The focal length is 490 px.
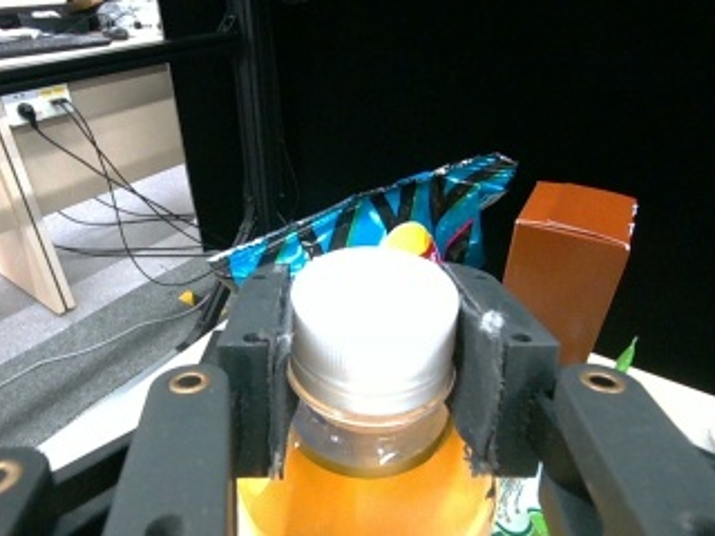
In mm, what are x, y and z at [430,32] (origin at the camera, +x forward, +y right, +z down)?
(1001, 147, -483)

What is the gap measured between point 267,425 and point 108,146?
5.176 ft

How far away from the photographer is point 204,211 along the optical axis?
137.2 centimetres

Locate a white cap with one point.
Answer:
(372, 320)

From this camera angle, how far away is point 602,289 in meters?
0.228

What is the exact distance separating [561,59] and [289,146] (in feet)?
2.333

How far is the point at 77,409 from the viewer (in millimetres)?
1186

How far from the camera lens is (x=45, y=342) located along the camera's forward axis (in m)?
1.372

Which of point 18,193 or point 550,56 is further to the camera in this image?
point 18,193

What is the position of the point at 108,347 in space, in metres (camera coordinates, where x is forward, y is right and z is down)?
(1.369, -0.728, 0.232)

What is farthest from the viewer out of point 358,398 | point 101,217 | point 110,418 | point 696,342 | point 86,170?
point 101,217

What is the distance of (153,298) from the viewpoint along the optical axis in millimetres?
1566

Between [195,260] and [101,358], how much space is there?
52.6 centimetres

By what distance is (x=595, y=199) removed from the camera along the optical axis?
0.814 ft

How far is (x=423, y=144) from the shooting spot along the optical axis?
3.684 ft

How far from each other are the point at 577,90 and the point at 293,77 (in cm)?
66.3

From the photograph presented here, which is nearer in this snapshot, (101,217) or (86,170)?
(86,170)

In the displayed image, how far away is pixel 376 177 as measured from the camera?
48.68 inches
